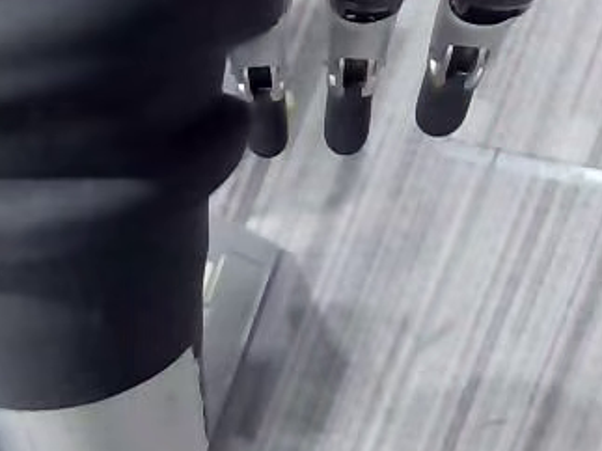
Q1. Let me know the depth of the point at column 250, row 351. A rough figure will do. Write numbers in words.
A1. Twenty-six inches

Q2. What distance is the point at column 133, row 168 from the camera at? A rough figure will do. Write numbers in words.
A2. Two inches

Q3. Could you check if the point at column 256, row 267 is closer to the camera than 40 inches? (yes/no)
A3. Yes

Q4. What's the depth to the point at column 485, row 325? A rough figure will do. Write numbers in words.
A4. Twenty-two inches

